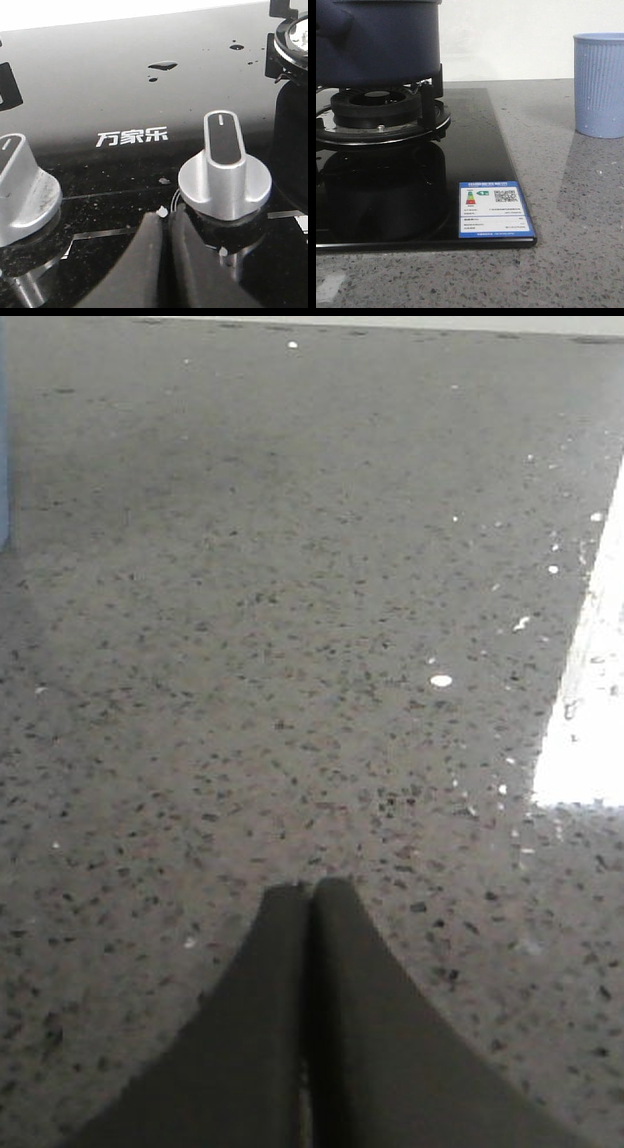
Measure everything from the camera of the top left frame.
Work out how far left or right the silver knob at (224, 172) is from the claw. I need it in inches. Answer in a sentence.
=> The arm's lateral step to align the jaws with the silver knob at (224, 172) is 0.9 in to the right.
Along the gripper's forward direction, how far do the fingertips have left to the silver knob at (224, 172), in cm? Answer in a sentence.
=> The along-axis distance from the fingertips to the silver knob at (224, 172) works out to 2.6 cm.
